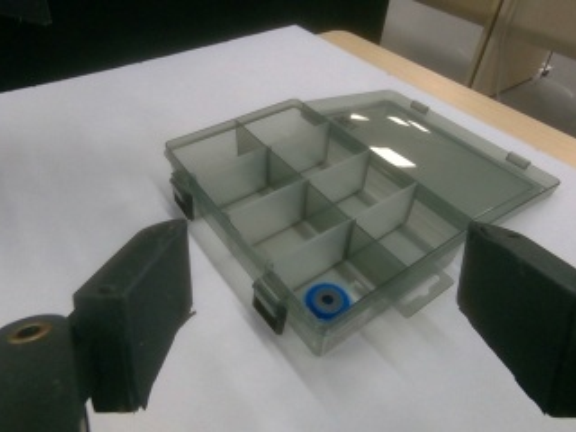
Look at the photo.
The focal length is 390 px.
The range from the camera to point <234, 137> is 341 millimeters.
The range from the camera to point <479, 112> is 478 millimeters.
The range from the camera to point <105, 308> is 63 millimeters.
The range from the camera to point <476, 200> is 327 millimeters.
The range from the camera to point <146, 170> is 349 millimeters.
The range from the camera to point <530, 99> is 1846 millimeters.
